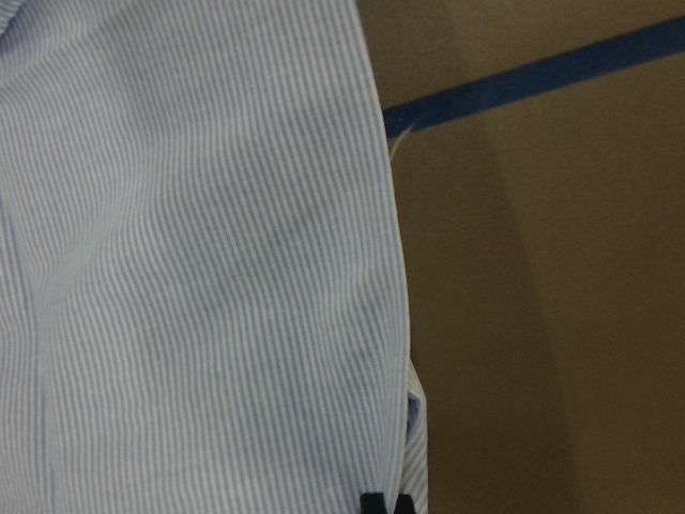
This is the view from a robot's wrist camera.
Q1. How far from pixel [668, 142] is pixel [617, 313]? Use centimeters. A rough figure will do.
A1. About 5cm apart.

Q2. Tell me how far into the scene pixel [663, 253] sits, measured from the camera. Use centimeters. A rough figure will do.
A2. Depth: 15cm.

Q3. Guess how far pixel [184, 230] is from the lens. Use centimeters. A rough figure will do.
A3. The depth is 18cm.

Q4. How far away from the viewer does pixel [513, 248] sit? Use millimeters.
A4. 163mm or so.

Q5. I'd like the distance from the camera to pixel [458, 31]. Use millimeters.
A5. It's roughly 160mm from the lens.

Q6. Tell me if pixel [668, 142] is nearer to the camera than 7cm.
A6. no

